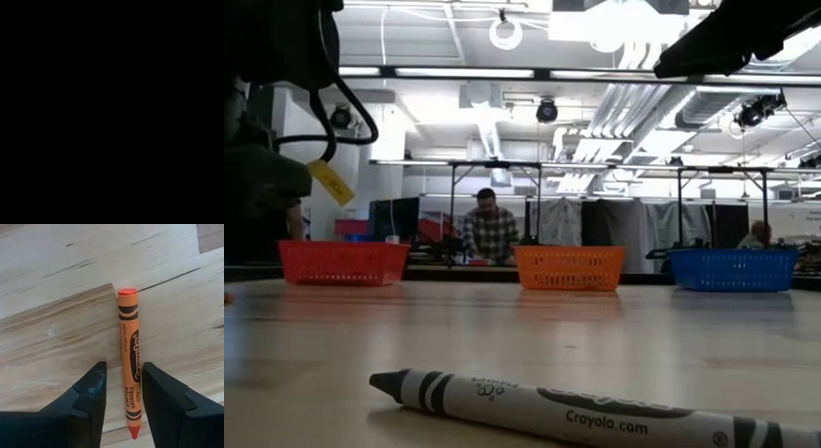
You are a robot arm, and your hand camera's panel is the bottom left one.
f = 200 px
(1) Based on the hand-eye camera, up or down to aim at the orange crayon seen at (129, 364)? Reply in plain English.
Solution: Camera frame says up.
